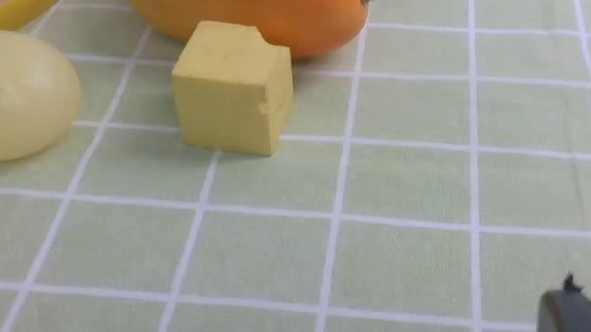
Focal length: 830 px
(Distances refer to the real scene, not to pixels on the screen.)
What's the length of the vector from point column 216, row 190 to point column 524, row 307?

11.5 cm.

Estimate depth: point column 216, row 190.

30.2 cm.

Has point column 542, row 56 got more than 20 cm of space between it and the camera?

Yes.

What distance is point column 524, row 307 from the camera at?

25.7 cm.

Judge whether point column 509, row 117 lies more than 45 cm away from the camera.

No.

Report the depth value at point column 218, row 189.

30.2 cm.

